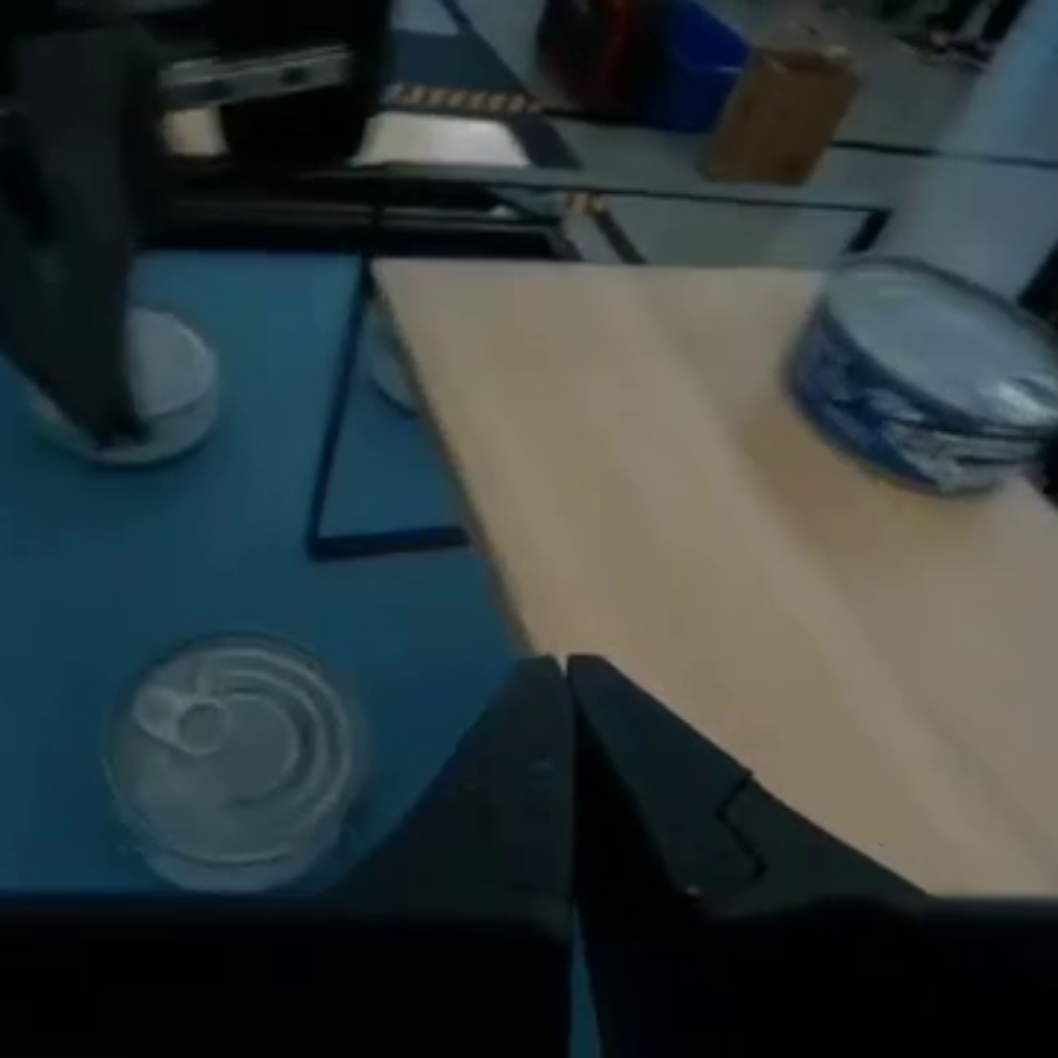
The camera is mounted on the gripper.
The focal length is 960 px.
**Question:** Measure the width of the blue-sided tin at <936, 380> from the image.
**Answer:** Close to 0.077 m.

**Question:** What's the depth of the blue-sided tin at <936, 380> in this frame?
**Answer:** 0.277 m or so.

